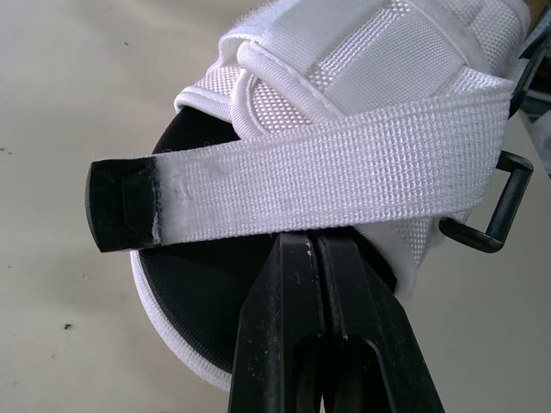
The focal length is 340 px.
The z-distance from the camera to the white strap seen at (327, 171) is 82 millimetres.
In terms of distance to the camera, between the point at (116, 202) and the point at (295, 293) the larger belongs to the point at (116, 202).
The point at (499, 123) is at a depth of 76 millimetres.
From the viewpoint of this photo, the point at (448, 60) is 98 millimetres away.
